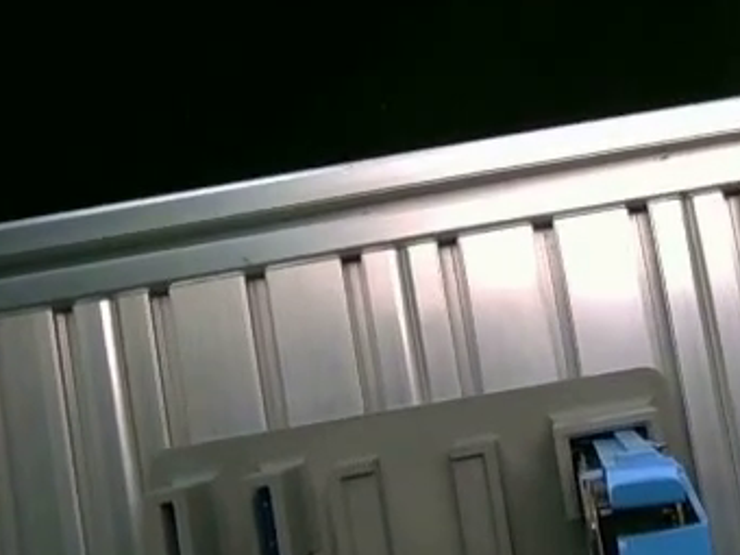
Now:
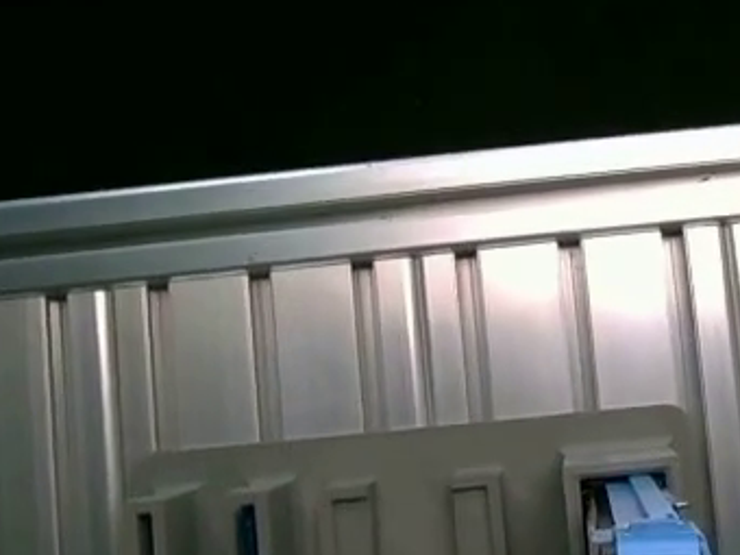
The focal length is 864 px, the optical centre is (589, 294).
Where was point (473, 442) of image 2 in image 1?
[467, 416]
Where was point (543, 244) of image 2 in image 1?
[518, 228]
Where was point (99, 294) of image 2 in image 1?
[103, 304]
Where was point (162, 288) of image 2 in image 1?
[163, 293]
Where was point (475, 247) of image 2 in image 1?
[456, 234]
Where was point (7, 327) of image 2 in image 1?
[17, 341]
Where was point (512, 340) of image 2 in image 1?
[497, 318]
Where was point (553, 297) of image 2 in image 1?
[532, 276]
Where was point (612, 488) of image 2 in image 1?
[599, 442]
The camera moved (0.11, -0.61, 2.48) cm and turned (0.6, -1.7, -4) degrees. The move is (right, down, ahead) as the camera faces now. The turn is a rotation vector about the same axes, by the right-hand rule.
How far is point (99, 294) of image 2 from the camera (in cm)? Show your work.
Same point in image 1: (103, 304)
Lens distortion: small
With the camera's turn undone = (103, 304) rotated by (-0.6, 1.7, 4) degrees = (136, 280)
Parallax in x = 136 - 99 = 37 px
Pixels from centre = 136 - 589 = -453 px
Depth = (focal length · move right - pixels from centre · move ahead) / parallax = (864 · 0.11 - (-453) · 2.48) / 37 = (95.04 - (-1123.44)) / 37 = 1218.48 / 37 = 32.9 cm
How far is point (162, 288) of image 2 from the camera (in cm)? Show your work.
Same point in image 1: (163, 293)
Lens distortion: small
With the camera's turn undone = (163, 293) rotated by (-0.6, 1.7, 4) degrees = (195, 274)
Parallax in x = 195 - 162 = 33 px
Pixels from centre = 195 - 589 = -394 px
Depth = (focal length · move right - pixels from centre · move ahead) / parallax = (864 · 0.11 - (-394) · 2.48) / 33 = (95.04 - (-977.12)) / 33 = 1072.16 / 33 = 32.5 cm
